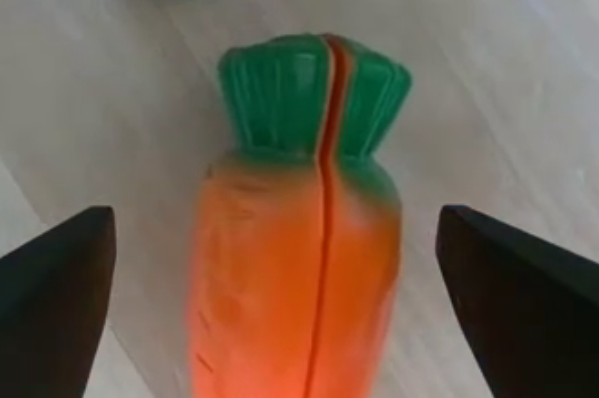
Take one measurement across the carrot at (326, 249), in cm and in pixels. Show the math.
Actual size ≈ 3.4 cm
Opposite edges: (196, 239), (399, 255)
Size in the image = √((399 - 196)² + (255 - 239)²) = 204 px
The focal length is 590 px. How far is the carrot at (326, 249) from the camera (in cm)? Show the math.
Distance from the camera = focal length × actual size / size in the image = 590 × 3.4 / 204 = 9.8 cm
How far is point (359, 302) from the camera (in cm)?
9.6
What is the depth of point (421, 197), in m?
0.129
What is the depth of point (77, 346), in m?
0.088
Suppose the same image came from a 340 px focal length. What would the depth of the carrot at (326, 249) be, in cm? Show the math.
Distance from the camera = focal length × actual size / size in the image = 340 × 3.4 / 204 = 5.7 cm
